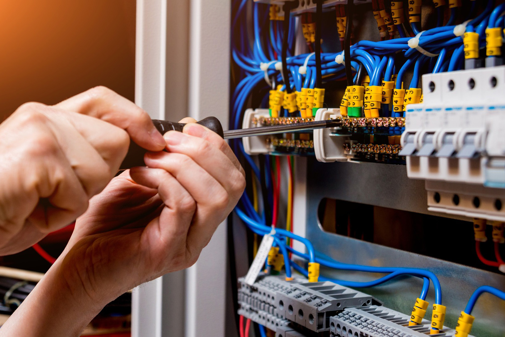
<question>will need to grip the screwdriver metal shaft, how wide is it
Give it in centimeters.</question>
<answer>The span of the screwdriver metal shaft from edge to edge is 0.7 cm.</answer>
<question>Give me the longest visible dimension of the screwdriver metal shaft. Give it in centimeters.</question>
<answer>Measured end to end, the screwdriver metal shaft is approximately 9.5 cm.</answer>
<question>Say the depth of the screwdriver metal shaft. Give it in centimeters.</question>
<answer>The distance from the camera to the screwdriver metal shaft is 50.4 cm.</answer>
